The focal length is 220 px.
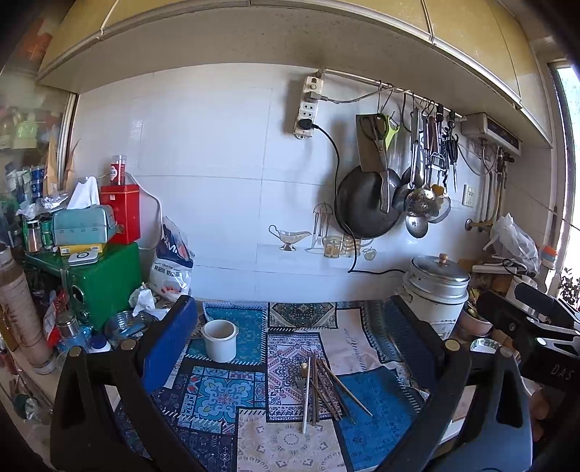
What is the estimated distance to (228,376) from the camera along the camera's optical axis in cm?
46.2

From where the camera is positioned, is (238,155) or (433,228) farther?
(433,228)

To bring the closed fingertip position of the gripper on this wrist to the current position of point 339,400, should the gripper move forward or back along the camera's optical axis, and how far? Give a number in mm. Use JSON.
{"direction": "forward", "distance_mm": 280}

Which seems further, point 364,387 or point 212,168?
point 212,168

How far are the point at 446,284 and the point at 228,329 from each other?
637 millimetres

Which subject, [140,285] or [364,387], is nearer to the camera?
[364,387]

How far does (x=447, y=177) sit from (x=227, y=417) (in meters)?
0.894

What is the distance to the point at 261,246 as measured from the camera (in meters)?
0.698

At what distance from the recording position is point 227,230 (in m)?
0.677

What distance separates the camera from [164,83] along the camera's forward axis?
533mm

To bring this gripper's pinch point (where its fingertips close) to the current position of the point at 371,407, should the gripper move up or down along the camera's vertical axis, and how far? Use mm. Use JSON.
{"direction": "down", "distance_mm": 377}

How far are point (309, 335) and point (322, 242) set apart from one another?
0.305 meters

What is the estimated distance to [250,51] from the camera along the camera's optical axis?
46.5cm

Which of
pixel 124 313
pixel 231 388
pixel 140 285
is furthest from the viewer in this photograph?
pixel 140 285

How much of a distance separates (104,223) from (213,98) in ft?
1.605

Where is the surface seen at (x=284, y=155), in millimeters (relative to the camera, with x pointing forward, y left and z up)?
(634, 18, 231)

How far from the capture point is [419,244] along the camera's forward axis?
74.0 cm

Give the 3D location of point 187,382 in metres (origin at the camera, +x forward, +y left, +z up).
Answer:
(0.410, 0.249, -0.360)

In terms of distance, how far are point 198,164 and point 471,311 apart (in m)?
1.039

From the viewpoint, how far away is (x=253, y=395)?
416 millimetres

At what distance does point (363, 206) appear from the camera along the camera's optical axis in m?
0.608

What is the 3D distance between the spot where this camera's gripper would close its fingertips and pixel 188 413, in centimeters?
45.6

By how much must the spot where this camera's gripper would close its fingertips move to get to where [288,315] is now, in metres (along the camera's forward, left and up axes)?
(0.610, 0.007, -0.248)

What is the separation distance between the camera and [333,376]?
48.9 centimetres

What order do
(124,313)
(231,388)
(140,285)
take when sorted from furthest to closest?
1. (140,285)
2. (124,313)
3. (231,388)

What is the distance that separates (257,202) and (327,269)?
0.317 m

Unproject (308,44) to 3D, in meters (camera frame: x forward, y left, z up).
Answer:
(0.417, -0.046, 0.488)
